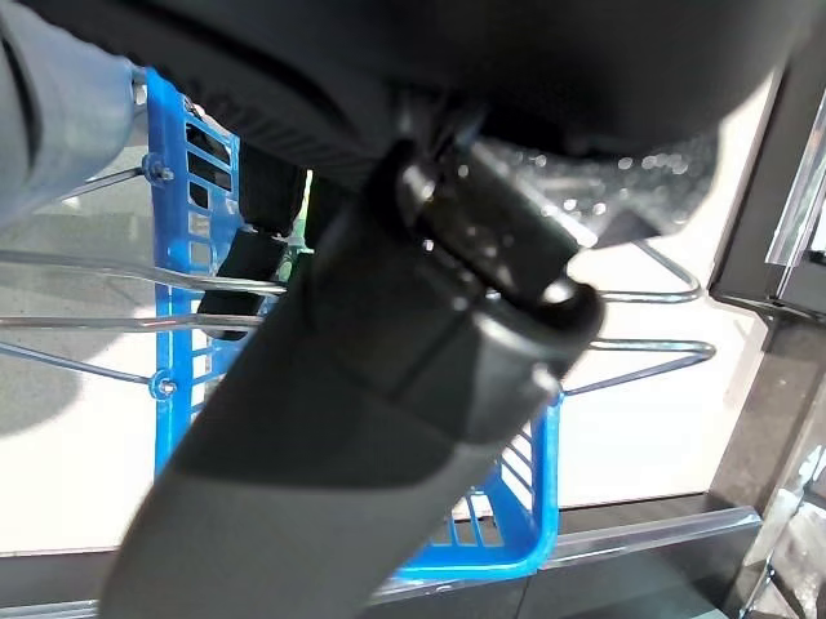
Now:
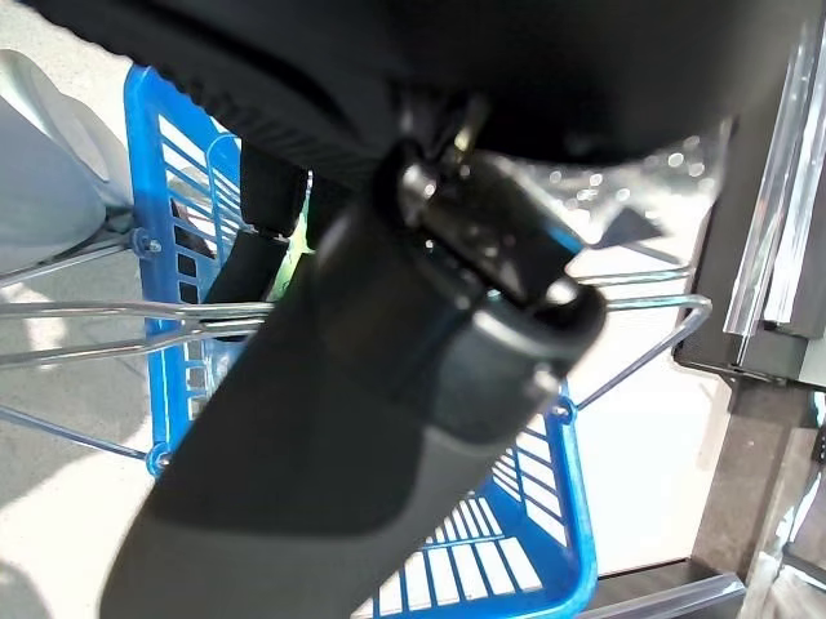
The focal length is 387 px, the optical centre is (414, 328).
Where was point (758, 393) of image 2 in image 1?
[796, 332]
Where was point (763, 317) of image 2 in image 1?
[809, 248]
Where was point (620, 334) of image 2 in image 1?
[652, 265]
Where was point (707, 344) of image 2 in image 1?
[747, 275]
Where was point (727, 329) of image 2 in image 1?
[769, 260]
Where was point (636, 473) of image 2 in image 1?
[659, 407]
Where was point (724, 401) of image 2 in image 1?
[759, 339]
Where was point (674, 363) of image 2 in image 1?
[709, 297]
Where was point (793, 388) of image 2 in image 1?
out of view
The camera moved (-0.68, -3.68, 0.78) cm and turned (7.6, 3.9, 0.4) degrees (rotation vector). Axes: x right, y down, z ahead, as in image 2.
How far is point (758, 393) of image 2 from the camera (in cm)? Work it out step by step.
Match in image 1: (796, 332)
Lens distortion: small
Corrected for the turn = (796, 332) rotated by (-7.6, -3.9, -0.4) degrees = (751, 379)
Shift in y = 379 - 393 = -14 px
Pixels from centre = 379 - 328 = 51 px
Depth = (focal length * move down - pixels from centre * move ahead) / shift = (387 * (-3.68) - 51 * 0.78) / (-14) = (-1424.16 - 39.78) / (-14) = -1463.94 / (-14) = 104.6 cm
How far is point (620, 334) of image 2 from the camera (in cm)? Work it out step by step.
Match in image 1: (652, 265)
Lens distortion: small
Corrected for the turn = (652, 265) rotated by (-7.6, -3.9, -0.4) degrees = (614, 317)
Shift in y = 317 - 334 = -17 px
Pixels from centre = 317 - 328 = -11 px
Depth = (focal length * move down - pixels from centre * move ahead) / shift = (387 * (-3.68) - (-11) * 0.78) / (-17) = (-1424.16 - (-8.58)) / (-17) = -1415.58 / (-17) = 83.3 cm
